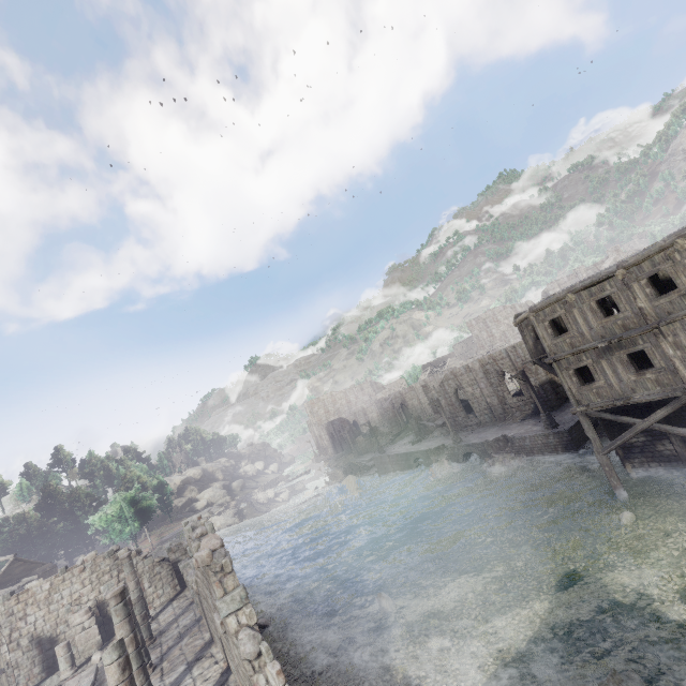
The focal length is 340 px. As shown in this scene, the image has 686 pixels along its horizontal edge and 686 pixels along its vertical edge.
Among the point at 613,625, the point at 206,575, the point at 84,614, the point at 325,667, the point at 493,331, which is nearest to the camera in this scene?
the point at 206,575

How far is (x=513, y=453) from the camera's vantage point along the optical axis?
91.2ft

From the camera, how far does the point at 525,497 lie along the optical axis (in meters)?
21.5

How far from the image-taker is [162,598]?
2191 centimetres

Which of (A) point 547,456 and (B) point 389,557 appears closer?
(B) point 389,557

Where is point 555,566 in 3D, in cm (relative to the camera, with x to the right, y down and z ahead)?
(916, 962, 1477)

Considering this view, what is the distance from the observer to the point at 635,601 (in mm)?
11469

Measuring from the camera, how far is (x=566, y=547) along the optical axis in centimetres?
1564

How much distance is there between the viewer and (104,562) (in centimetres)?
2120

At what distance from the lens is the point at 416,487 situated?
108 ft

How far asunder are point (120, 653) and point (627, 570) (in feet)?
55.2

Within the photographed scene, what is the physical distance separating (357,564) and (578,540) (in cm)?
1377

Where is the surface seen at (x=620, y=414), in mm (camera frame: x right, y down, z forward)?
(14755, 3796, 18266)

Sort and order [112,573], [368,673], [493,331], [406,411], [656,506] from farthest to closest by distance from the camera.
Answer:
[406,411]
[493,331]
[112,573]
[656,506]
[368,673]

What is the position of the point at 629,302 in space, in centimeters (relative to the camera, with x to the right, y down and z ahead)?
(1265, -177, 1513)

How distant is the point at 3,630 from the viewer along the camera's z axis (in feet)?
60.2

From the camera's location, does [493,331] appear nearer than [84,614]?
No

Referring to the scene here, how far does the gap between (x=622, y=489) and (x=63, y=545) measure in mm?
86039

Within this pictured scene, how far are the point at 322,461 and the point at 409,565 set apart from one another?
58555 millimetres

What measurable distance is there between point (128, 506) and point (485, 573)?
57420mm

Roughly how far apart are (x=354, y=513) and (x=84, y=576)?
21.7 metres

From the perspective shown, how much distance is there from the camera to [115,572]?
2125 cm

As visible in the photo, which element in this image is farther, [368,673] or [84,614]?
[84,614]
